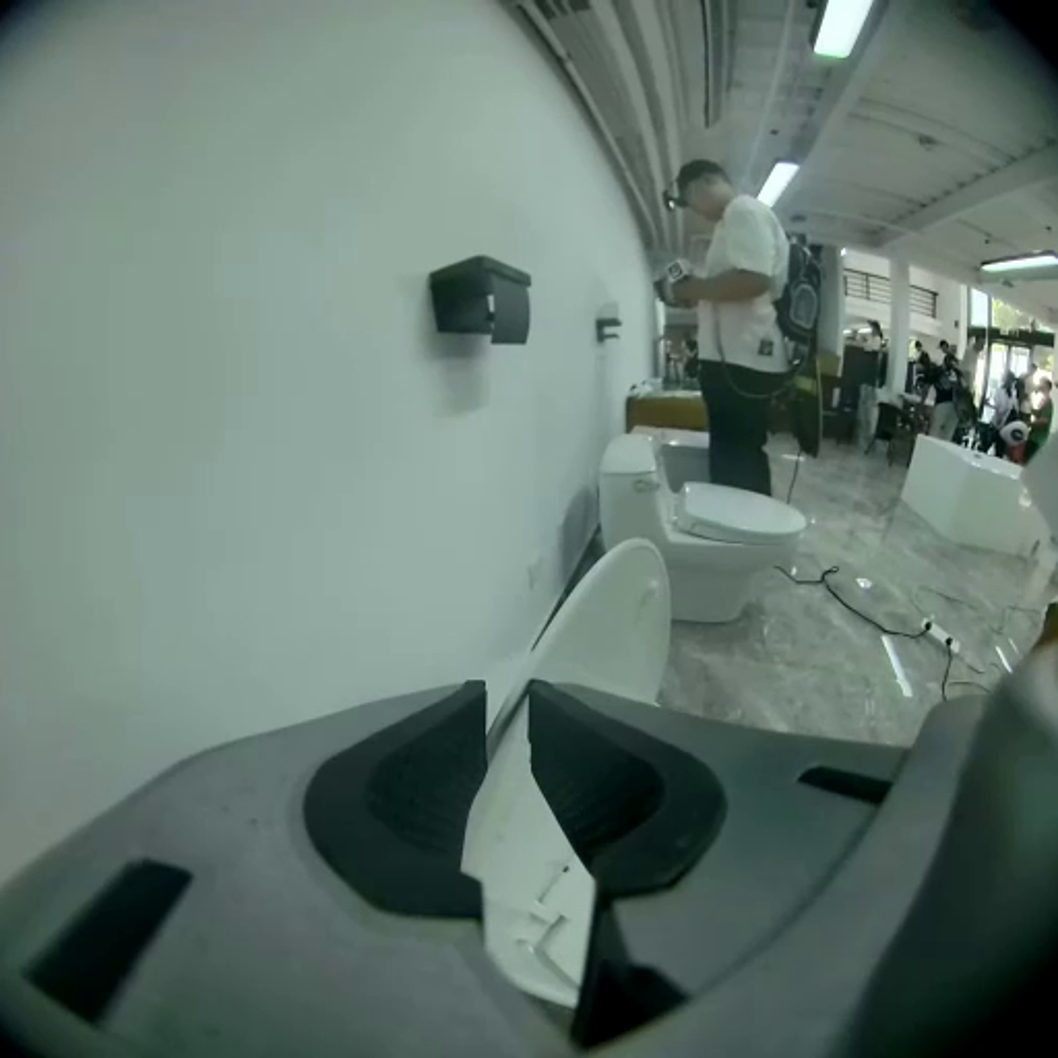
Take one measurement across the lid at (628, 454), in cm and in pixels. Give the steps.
Actual span: about 16.2 cm
Edges: (604, 454), (656, 454)
Span in pixels = 656 - 604 = 52 px
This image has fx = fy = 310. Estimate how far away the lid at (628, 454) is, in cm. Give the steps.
Distance from the camera = focal length * actual span / span in pixels = 310 * 16.2 / 52 = 96.6 cm
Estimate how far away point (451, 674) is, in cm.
62.7
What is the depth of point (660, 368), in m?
4.357
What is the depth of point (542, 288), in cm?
76.0
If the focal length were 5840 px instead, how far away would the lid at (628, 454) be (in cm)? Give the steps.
Distance from the camera = focal length * actual span / span in pixels = 5840 * 16.2 / 52 = 1819.4 cm
